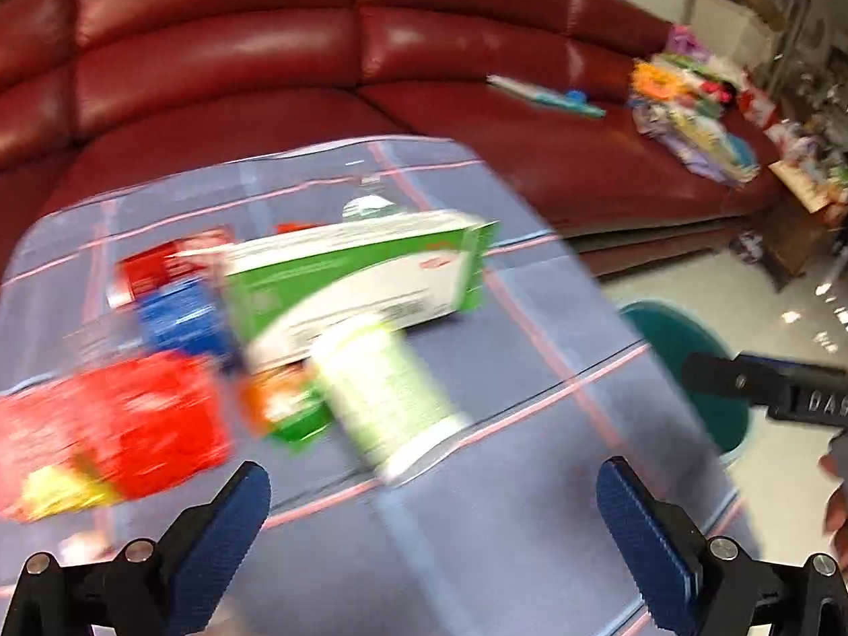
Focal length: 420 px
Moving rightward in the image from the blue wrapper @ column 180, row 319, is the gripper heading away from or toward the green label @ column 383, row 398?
toward
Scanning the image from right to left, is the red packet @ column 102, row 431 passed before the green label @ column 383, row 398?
no
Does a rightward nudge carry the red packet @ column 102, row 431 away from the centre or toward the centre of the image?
toward the centre
